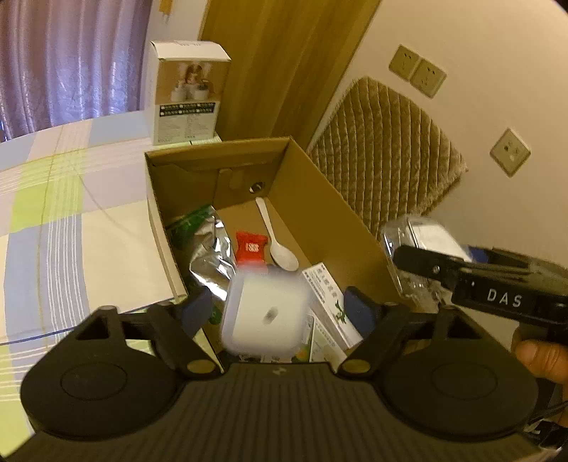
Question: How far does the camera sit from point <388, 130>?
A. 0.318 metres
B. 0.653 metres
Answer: B

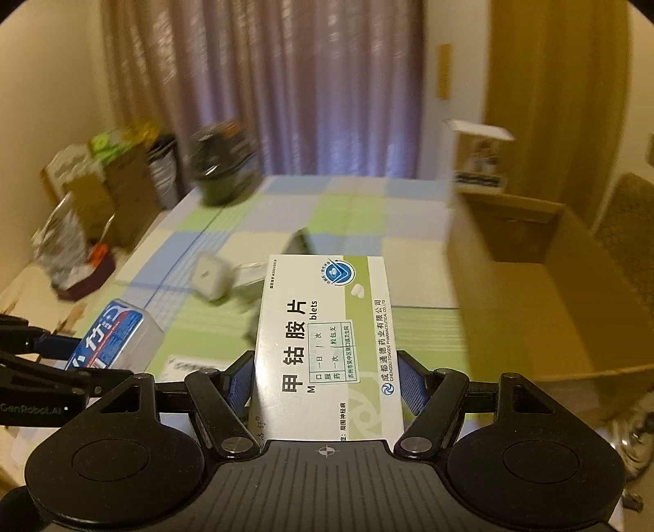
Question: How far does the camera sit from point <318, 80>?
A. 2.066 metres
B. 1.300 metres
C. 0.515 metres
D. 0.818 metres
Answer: B

